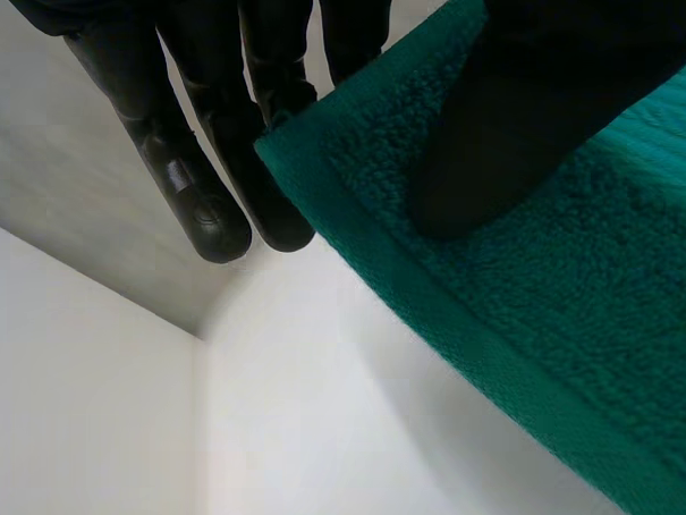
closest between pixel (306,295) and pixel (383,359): pixel (383,359)
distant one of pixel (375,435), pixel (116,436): pixel (116,436)
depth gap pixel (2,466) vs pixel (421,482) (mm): 78
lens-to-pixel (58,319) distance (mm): 475
